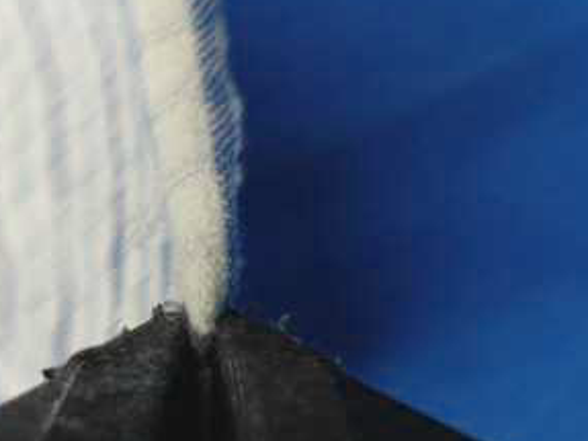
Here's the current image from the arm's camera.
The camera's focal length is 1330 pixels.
Could you estimate how far the towel @ (x=21, y=85) is from the camera in inches? Tell me briefly.
Roughly 11.7 inches from the viewpoint.
At what distance from the camera does point (x=580, y=370) appear in inches? Tell me briefly.
Close to 11.1 inches.
Judge whether point (x=511, y=78) lies more than 9 inches away from the camera. (yes/no)
yes
Estimate depth: point (x=492, y=109). Answer in inches. Tell me briefly.
11.8 inches or so.
Distance from the towel @ (x=21, y=85) to point (x=19, y=146) in inches? Tell me briefly.
About 0.5 inches, straight-line.
What's the camera depth reading for point (x=539, y=144) in inches? Tell me briefly.
11.7 inches or so.
What is the Euclidean distance between point (x=492, y=109) and point (x=224, y=1) in inches? Tell me briefly.
Straight line: 2.6 inches.
